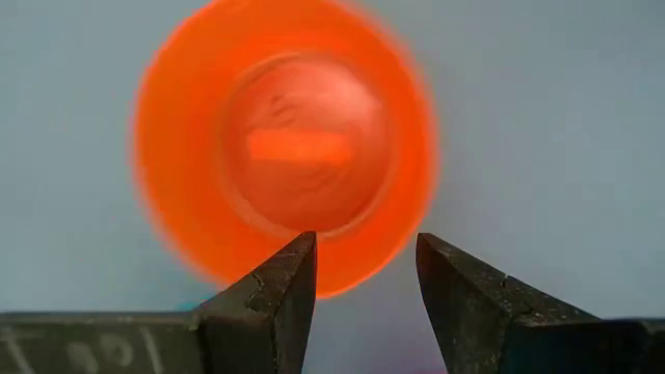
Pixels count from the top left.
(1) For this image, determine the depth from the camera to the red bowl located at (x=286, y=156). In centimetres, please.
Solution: 15.9 cm.
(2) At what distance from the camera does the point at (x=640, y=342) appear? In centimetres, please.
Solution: 3.6 cm.
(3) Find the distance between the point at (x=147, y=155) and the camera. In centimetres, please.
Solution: 14.2 cm.
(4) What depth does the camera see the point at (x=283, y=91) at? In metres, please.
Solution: 0.153 m.
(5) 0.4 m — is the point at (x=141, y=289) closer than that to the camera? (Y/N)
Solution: Y.
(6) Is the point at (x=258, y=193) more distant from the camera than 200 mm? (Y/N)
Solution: N.
